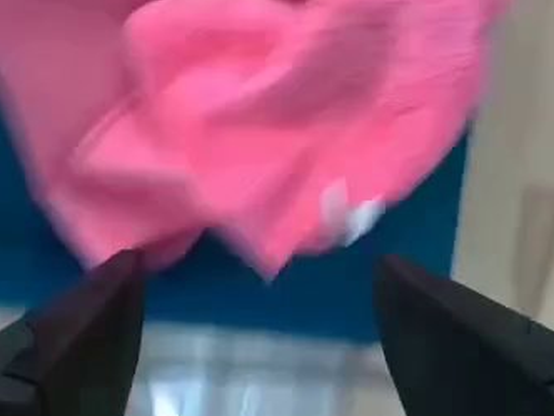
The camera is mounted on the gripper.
- Which lies at a shorter distance from the camera: the surface at x=516, y=248 or the surface at x=294, y=40?
- The surface at x=294, y=40 is closer.
- How far back from the lens is the surface at x=14, y=99 in inches?
- 8.8 in from the camera.
- Need depth of the surface at x=538, y=319 from the camera. Report lengths in inches.
- I'd say 13.3 in.
- Distance from the surface at x=528, y=293 to the surface at x=538, y=319 in inches?
- Roughly 0.7 in.
- Is the surface at x=124, y=197 or is the surface at x=286, y=344 the farther one from the camera?
- My answer is the surface at x=286, y=344.
- So how far is the surface at x=286, y=344 from the surface at x=124, y=197 in inches?
- About 5.0 in apart.
- Compute the depth of the surface at x=528, y=293 in camera coordinates. Report lengths in inches.
- About 13.2 in from the camera.
